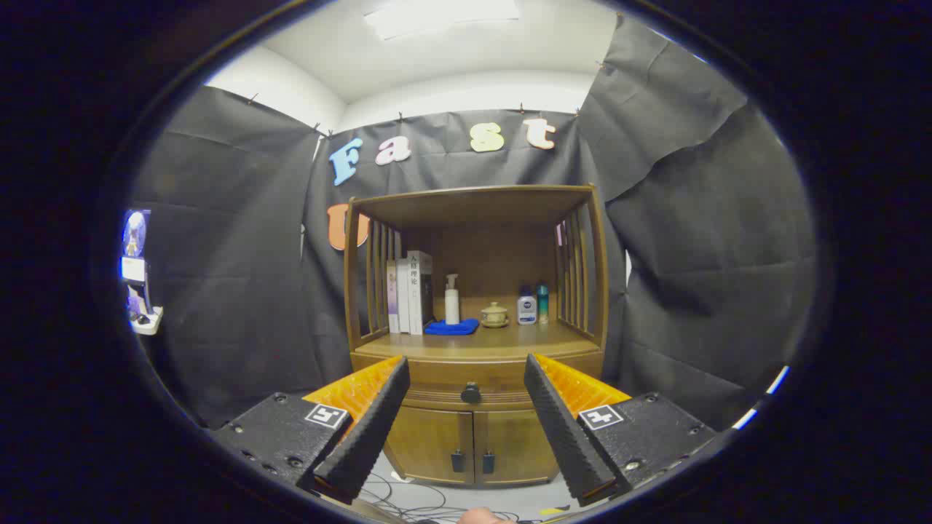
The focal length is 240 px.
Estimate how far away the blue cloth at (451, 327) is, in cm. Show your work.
Physical size ≈ 14.4 cm
Edges: (427, 327), (477, 327)
Size in pixels = 477 - 427 = 50 px
Distance from the camera = focal length · physical size / size in pixels = 240 · 14.4 / 50 = 69.1 cm
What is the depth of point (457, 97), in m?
1.444
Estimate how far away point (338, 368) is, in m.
1.016
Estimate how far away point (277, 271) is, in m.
0.867
